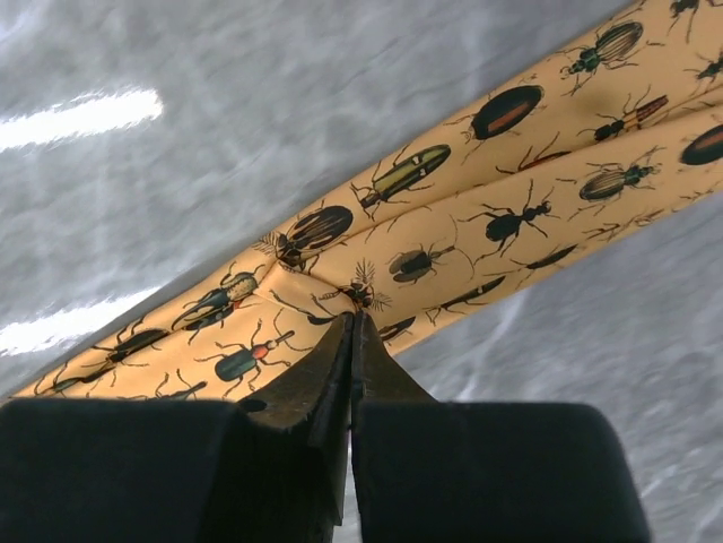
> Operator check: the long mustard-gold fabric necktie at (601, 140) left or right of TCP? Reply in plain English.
To center on the long mustard-gold fabric necktie at (601, 140), the arm must translate right.
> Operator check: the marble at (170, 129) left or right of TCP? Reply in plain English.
To center on the marble at (170, 129), the arm must translate left.
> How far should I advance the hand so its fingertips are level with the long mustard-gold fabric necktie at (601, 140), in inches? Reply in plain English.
Only counting the approach direction, the long mustard-gold fabric necktie at (601, 140) is forward of the fingertip plane by 1.9 in.
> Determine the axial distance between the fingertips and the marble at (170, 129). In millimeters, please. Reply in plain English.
Moving straight along its axis, the tool tip reaches the level of the marble at (170, 129) after 32 mm.
